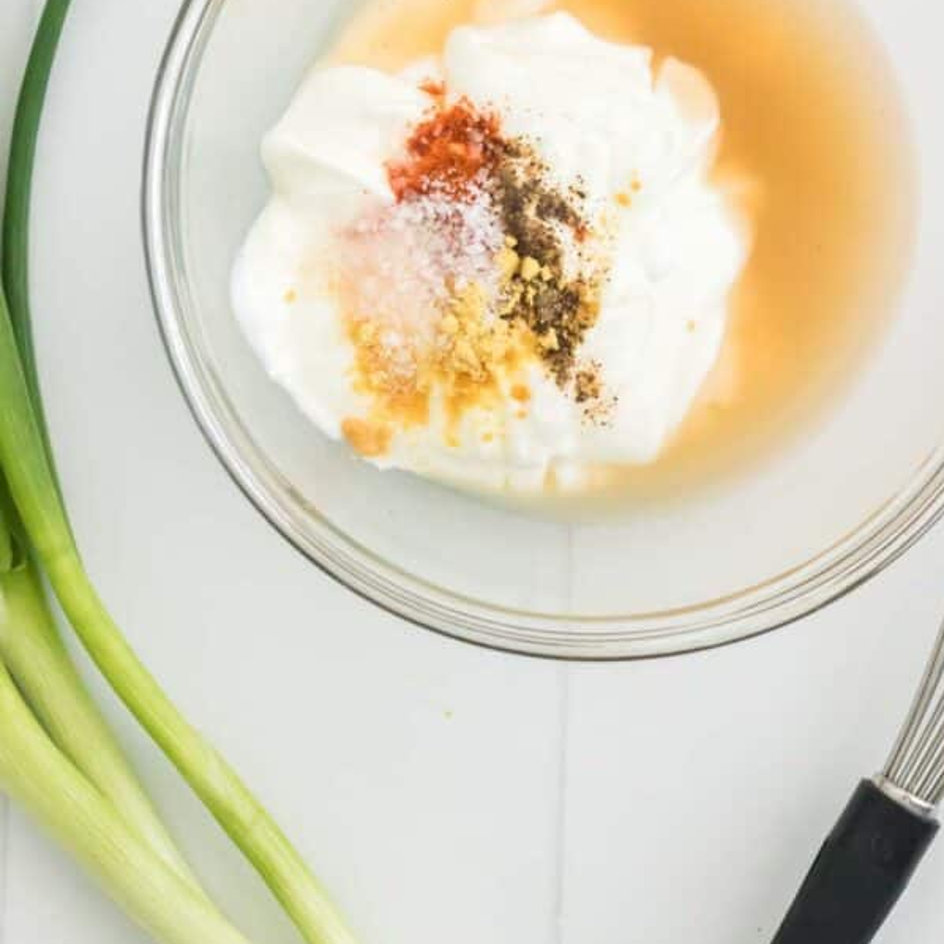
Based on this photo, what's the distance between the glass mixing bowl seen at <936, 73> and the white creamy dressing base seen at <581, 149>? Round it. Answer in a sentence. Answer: I'd say 9 cm.
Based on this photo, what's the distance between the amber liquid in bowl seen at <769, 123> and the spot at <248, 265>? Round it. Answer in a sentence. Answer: I'd say 12 cm.
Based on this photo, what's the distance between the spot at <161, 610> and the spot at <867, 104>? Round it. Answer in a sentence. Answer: I'd say 19 cm.
